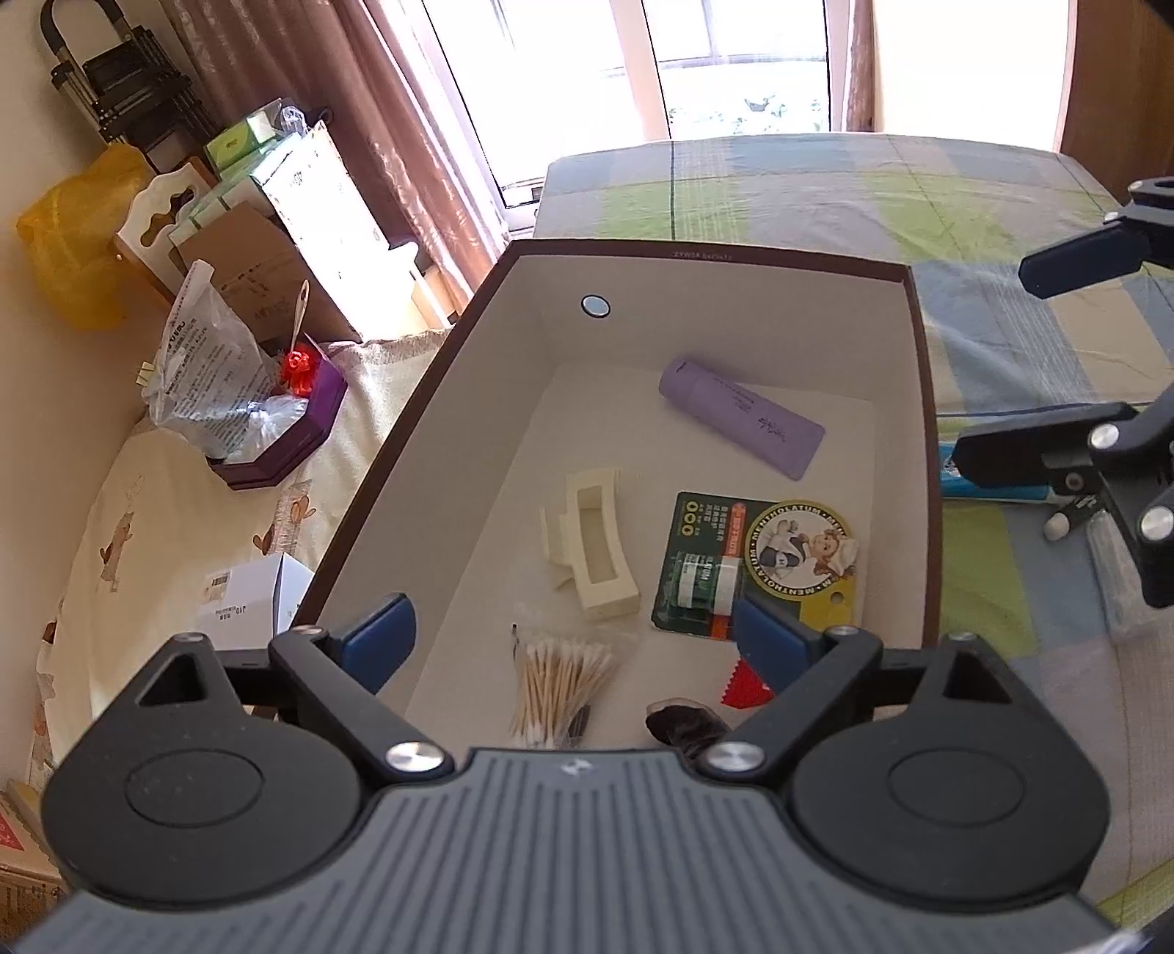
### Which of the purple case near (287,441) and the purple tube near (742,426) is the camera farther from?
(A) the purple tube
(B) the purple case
B

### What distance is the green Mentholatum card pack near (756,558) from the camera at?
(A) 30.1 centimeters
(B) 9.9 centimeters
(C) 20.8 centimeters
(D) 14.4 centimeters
A

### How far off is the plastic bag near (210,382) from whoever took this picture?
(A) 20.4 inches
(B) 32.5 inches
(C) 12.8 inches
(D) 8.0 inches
B

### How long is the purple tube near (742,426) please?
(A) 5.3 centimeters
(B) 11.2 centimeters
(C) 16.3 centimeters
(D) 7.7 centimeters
B

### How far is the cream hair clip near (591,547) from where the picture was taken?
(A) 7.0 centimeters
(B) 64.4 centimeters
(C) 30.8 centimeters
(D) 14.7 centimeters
C

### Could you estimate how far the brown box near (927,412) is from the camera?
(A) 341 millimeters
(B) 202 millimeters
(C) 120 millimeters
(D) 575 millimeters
B

